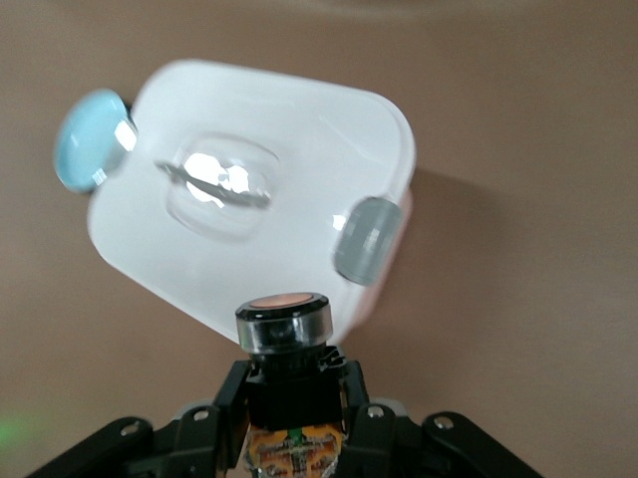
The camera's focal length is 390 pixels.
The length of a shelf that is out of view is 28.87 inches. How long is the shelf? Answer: 28.87 inches
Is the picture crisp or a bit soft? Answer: A bit soft and blurry
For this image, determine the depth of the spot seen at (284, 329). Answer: Looks like 12.4 cm.
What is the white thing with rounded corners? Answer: It looks like a plastic container with a lid.
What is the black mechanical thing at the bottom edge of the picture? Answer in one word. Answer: Gripper
